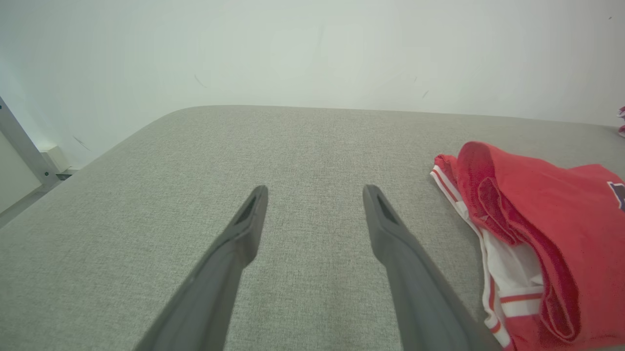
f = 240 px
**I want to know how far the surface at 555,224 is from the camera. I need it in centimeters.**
17.2 cm

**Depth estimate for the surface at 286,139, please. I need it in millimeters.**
353 mm

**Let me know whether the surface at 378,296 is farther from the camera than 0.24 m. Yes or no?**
no

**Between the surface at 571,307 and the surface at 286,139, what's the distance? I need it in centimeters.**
33.1 cm

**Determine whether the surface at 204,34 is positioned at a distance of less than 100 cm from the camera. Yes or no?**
yes

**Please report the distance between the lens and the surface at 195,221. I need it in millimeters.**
236 mm

